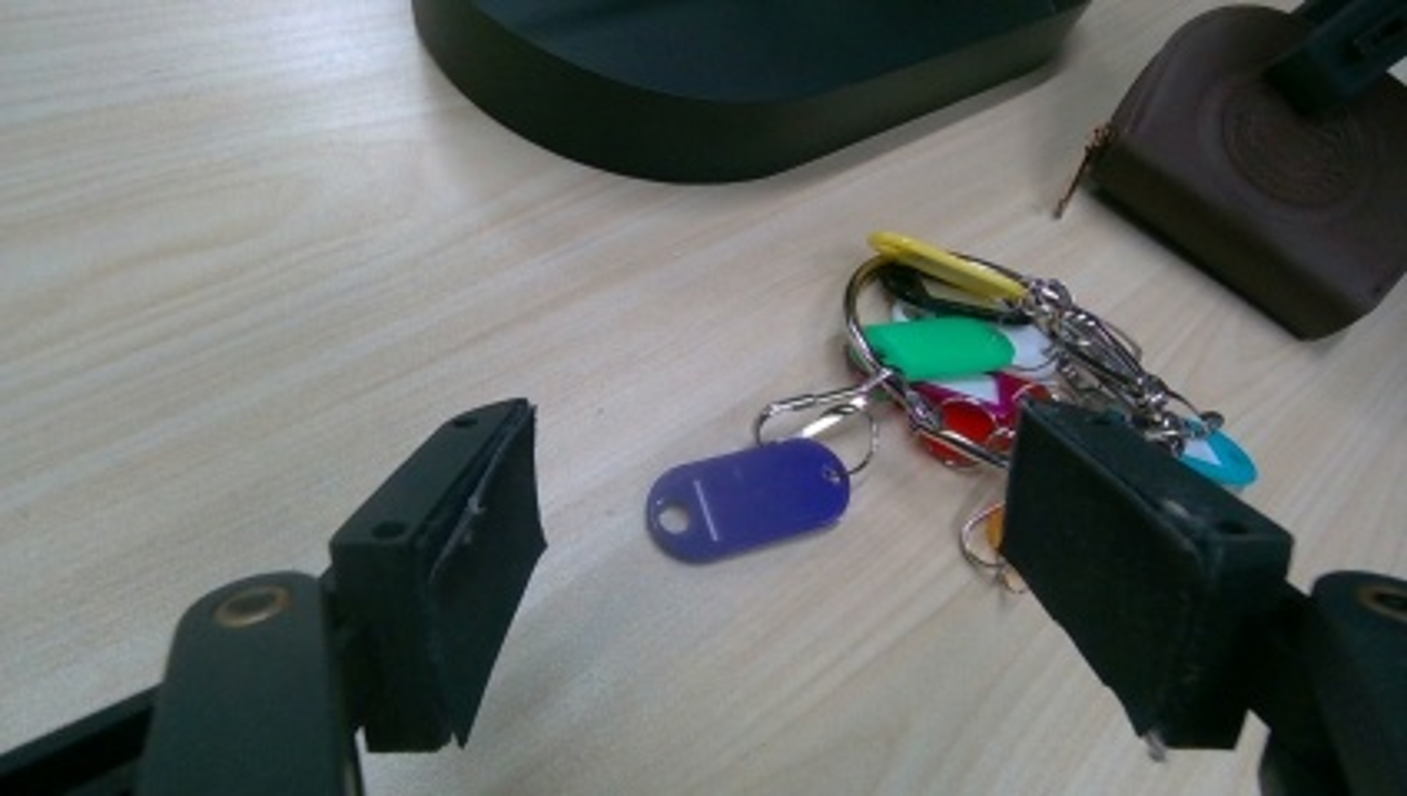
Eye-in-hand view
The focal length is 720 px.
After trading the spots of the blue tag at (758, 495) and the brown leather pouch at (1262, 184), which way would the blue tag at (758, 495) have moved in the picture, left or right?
right

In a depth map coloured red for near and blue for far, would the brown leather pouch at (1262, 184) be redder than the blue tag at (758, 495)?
no

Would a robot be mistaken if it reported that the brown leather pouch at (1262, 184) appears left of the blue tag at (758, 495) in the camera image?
yes

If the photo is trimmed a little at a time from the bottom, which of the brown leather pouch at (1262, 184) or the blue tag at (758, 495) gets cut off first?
the blue tag

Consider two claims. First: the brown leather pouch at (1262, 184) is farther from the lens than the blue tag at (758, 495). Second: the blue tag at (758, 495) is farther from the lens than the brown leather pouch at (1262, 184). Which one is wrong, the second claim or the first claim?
the second claim

